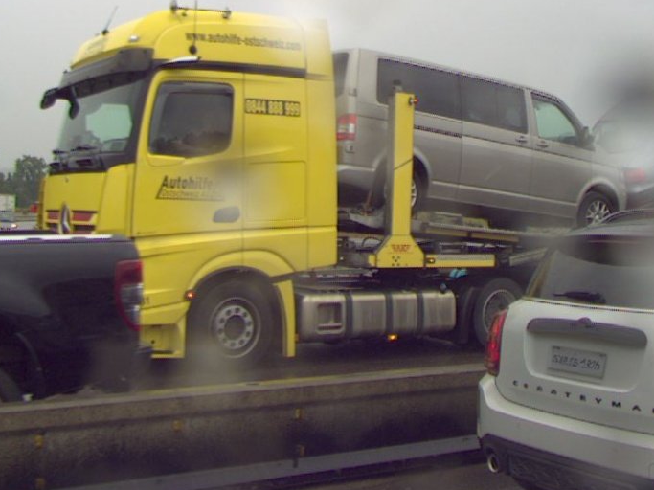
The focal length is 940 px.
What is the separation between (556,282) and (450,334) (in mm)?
503

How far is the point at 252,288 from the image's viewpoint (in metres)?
9.63

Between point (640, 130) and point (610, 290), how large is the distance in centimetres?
1191

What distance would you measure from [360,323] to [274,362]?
3.86ft

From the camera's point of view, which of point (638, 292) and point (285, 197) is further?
point (285, 197)

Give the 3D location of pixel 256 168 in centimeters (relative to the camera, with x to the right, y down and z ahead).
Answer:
(-73, -76, 966)

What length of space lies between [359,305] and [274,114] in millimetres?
2325

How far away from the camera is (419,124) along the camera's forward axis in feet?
36.0

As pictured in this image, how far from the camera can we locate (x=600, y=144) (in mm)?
13058

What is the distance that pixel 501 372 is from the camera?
3819mm

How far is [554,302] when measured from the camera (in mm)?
3929

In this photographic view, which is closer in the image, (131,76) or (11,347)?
(11,347)

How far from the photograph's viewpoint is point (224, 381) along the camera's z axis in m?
9.52

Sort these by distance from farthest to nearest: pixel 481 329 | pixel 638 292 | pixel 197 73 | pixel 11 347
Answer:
pixel 197 73 → pixel 11 347 → pixel 481 329 → pixel 638 292

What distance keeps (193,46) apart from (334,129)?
5.81 feet

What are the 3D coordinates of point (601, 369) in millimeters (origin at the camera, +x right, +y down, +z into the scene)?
(1074, 469, 3755)

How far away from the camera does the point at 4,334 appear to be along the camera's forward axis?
18.0ft

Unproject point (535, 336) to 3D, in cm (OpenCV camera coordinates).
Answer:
(83, 35, 379)

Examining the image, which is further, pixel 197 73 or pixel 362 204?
pixel 362 204

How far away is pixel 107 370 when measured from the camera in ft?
19.0

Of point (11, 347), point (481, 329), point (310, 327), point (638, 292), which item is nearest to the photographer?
point (638, 292)

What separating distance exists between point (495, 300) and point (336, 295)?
6334mm

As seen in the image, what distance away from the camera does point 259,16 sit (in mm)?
9819
